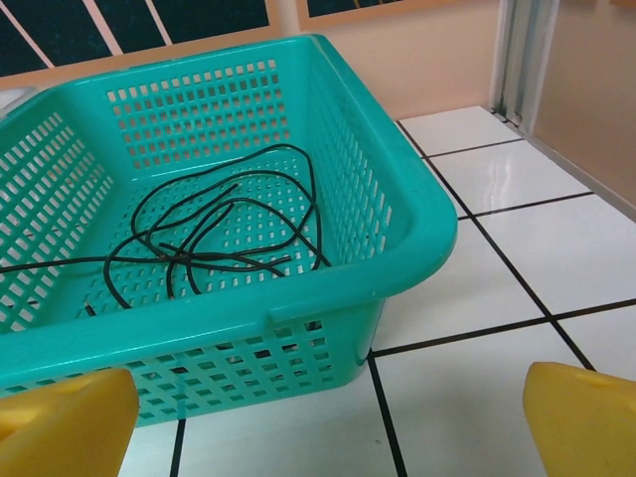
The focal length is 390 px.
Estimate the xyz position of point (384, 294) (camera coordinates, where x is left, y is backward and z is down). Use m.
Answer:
(-0.018, -0.108, 0.014)

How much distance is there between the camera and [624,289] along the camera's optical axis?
218 mm

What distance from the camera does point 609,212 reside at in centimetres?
27.1

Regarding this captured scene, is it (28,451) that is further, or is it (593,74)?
(593,74)

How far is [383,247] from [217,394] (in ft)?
0.32

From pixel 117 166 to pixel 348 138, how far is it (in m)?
0.28

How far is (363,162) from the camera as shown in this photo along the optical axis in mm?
194

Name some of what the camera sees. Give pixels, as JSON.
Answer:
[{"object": "black cable", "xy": [189, 254]}]

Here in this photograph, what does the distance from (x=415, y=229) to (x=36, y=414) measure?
0.10 metres

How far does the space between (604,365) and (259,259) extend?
20.7 cm

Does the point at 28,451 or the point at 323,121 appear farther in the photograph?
the point at 323,121

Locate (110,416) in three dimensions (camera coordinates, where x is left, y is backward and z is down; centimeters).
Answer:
(4.5, -8.4, 3.8)

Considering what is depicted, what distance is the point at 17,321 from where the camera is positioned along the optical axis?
0.24 m

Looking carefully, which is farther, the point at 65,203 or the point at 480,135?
the point at 480,135

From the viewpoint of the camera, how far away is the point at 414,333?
21.5 cm

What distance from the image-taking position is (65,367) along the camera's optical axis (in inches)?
4.08

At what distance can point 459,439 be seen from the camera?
6.64 inches

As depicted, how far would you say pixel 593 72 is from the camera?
361 mm
